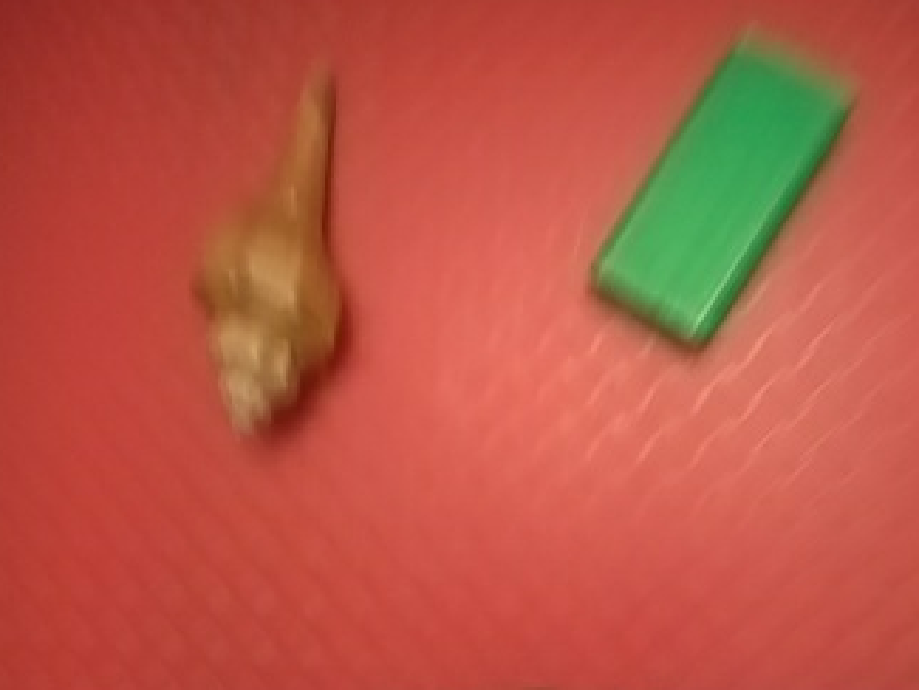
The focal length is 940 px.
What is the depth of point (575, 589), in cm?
20.9
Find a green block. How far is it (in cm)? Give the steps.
Position in the image: (747, 151)
Opposite edges: (642, 316), (802, 59)
Size in pixels = sqrt((802 - 642)^2 + (316 - 59)^2) = 303 px
Actual size: about 6.4 cm
Distance from the camera = focal length * actual size / size in pixels = 940 * 6.4 / 303 = 19.9 cm
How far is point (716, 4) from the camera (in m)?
0.210
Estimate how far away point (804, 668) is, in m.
0.201
